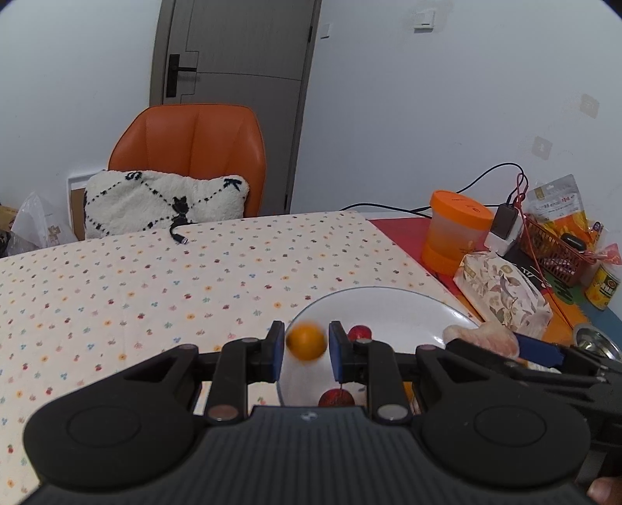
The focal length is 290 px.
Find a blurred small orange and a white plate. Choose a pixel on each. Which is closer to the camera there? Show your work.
Blurred small orange: at (306, 344), depth ≈ 14.5 cm
White plate: at (392, 307), depth ≈ 27.4 cm
Comparison: 14.5 < 27.4
Answer: blurred small orange
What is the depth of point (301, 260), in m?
0.37
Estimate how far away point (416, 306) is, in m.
0.27
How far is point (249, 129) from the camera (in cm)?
72.1
